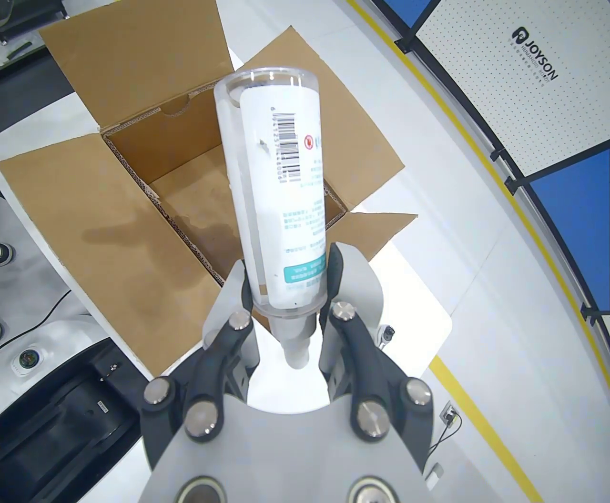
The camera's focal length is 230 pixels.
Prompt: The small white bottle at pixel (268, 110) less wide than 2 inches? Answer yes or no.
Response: yes

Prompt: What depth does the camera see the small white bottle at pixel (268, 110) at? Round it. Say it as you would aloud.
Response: three inches

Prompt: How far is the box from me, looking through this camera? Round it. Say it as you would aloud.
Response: eleven inches

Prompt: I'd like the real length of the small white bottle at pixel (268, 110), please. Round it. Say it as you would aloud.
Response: five inches

